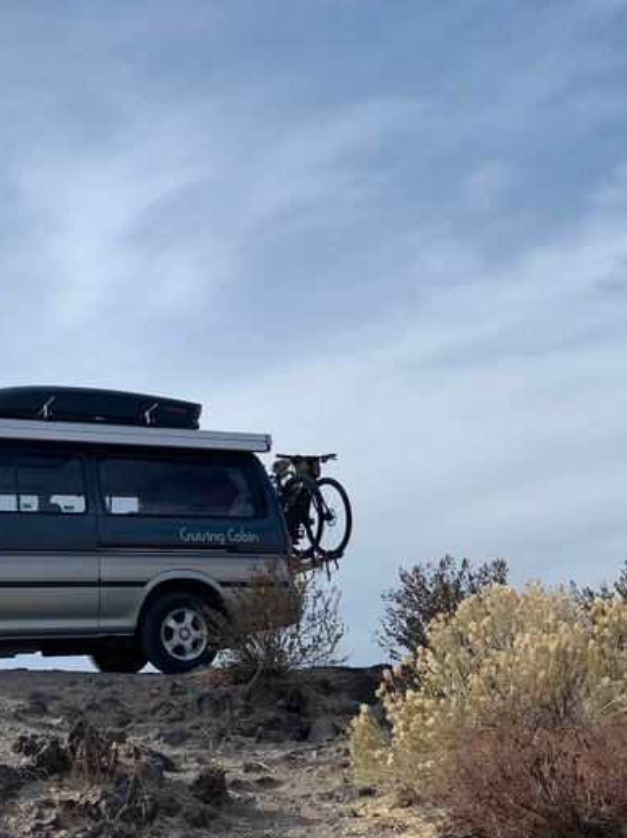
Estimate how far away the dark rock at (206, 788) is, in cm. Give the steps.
Endpoints: (189, 785), (228, 785)
Physical span ≈ 23.0 cm
Span in the image = 228 - 189 = 39 px
Focal length ≈ 1280 px
Distance from the camera = focal length * physical span / span in the image = 1280 * 23.0 / 39 = 754.9 cm
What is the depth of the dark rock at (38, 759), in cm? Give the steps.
Endpoints: (14, 752), (69, 752)
Physical span ≈ 32.5 cm
Span in the image = 69 - 14 = 55 px
Distance from the camera = focal length * physical span / span in the image = 1280 * 32.5 / 55 = 756.4 cm
